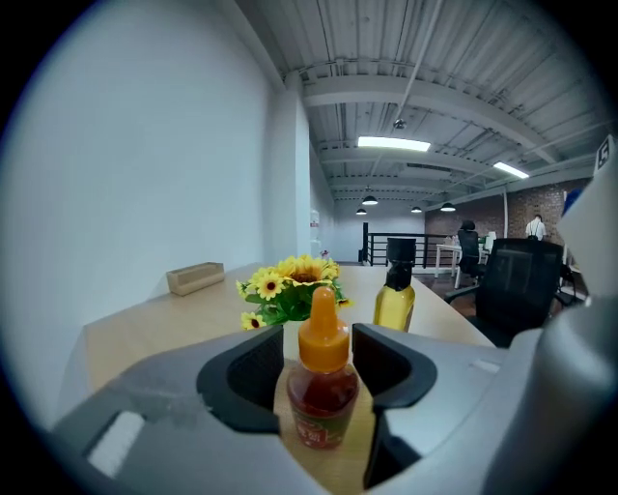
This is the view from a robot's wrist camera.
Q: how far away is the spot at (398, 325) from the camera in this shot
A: Roughly 0.147 meters.
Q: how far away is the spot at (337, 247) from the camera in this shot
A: Roughly 4.421 meters.
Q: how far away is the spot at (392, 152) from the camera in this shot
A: Roughly 2.716 meters.
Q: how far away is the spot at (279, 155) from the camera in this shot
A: Roughly 1.209 meters.
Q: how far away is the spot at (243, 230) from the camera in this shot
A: Roughly 0.921 meters.
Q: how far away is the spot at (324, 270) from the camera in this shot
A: Roughly 0.238 meters.
